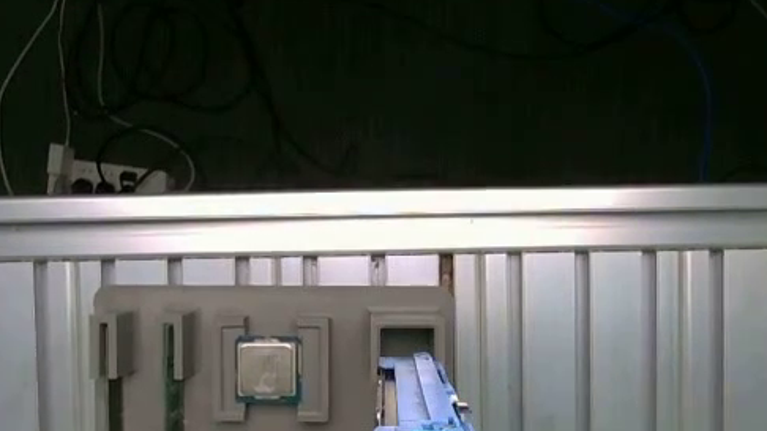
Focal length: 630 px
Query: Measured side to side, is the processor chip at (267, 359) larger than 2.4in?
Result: No
